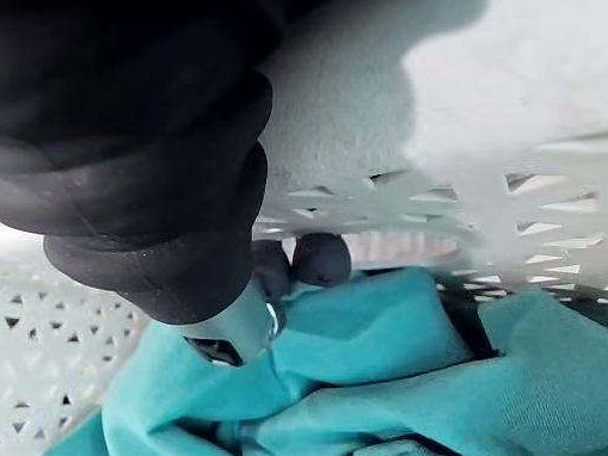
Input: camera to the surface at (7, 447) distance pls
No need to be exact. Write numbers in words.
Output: Fifteen centimetres.
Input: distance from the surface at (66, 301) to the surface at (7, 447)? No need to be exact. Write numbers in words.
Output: Seven centimetres.
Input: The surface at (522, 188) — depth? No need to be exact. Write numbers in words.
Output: Seven centimetres.
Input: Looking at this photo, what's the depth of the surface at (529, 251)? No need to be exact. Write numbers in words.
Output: Ten centimetres.
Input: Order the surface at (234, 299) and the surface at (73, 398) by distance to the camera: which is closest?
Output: The surface at (234, 299).
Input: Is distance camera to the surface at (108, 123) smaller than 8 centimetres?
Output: Yes.
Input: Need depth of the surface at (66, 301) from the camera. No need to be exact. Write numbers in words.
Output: Seventeen centimetres.
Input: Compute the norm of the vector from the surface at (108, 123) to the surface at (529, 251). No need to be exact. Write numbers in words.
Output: Eleven centimetres.
